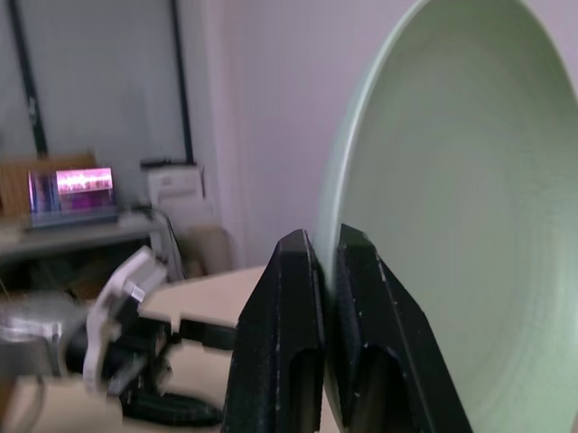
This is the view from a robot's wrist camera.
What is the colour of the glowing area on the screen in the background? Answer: The glowing area on the screen is pink.
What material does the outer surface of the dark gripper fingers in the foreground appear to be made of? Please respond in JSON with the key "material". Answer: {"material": "plastic"}
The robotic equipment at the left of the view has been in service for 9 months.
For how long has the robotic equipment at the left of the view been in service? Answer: The robotic equipment at the left of the view has been in service for 9 months.
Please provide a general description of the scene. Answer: A gripper with two dark fingers holds a large, round, pale object by its edge in the foreground. Behind it, out of focus, are another piece of robotic equipment, a pale surface and a lit screen in front of plain walls.
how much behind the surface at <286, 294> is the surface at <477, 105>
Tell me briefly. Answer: Something like 3.2 inches.
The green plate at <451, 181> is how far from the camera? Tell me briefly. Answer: That's 5.6 inches.
